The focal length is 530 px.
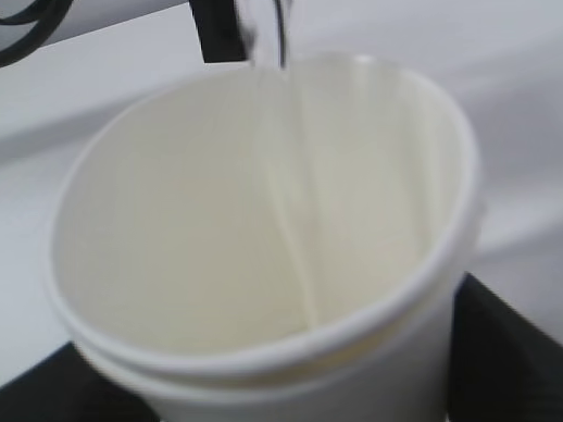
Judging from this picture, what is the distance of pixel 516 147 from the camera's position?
0.940ft

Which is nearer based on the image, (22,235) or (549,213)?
(549,213)

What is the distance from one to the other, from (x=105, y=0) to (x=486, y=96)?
526mm

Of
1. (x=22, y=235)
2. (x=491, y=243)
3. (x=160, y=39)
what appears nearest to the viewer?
(x=491, y=243)

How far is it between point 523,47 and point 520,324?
353mm

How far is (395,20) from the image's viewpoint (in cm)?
48.4

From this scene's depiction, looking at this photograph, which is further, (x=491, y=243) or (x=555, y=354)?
(x=491, y=243)

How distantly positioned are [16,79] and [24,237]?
347 millimetres

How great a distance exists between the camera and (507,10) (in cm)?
44.0

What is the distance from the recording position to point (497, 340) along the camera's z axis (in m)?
0.083

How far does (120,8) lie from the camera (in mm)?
686

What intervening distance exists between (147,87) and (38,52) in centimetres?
27.0

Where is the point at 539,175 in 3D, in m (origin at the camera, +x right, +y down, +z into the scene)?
(0.130, -0.018, 0.263)

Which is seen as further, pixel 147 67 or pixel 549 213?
pixel 147 67

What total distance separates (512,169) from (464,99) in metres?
0.085

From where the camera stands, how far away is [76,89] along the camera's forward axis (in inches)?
21.22

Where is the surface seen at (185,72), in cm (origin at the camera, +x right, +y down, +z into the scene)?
(-9.0, -13.1, 50.4)

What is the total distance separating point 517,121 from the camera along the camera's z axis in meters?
0.306

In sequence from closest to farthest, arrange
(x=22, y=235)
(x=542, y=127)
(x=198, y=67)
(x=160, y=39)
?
(x=542, y=127) → (x=22, y=235) → (x=198, y=67) → (x=160, y=39)

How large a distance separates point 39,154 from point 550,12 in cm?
42.3

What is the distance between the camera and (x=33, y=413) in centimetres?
6.8

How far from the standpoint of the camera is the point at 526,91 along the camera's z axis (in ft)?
1.078

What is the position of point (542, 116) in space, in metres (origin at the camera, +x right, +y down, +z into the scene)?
(0.152, -0.055, 0.303)
